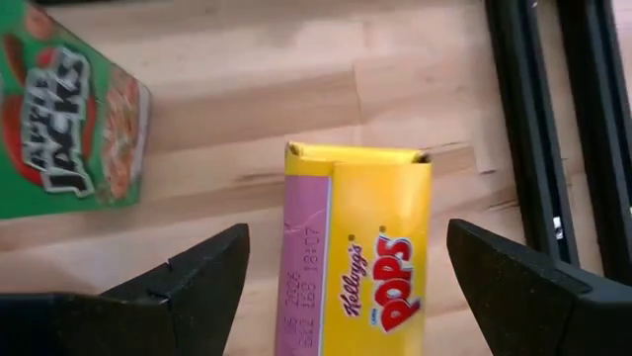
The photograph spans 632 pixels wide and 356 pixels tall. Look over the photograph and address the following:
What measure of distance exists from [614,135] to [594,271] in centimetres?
9.6

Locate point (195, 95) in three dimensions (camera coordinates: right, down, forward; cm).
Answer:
(-8.1, -5.3, 20.2)

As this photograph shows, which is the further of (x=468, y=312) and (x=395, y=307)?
(x=468, y=312)

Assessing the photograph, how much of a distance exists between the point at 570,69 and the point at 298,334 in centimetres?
26.4

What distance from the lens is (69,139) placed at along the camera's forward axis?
131mm

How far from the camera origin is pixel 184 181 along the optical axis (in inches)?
7.90

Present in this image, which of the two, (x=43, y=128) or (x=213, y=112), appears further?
(x=213, y=112)

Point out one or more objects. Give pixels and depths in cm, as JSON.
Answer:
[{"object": "green box", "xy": [64, 125], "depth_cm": 12.8}, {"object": "yellow box", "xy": [357, 246], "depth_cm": 8.1}]

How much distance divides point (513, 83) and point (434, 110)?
0.186 feet

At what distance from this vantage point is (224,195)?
203 mm

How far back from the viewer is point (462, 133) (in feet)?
0.73

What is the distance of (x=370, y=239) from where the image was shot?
3.22 inches

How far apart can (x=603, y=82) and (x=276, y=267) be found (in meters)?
0.25

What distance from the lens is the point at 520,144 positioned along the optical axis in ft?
0.72

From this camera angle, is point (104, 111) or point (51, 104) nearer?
point (51, 104)

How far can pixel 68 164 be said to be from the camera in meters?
0.13

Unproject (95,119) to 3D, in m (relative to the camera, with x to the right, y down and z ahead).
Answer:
(-0.105, -0.027, 0.147)

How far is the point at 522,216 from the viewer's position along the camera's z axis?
0.736ft
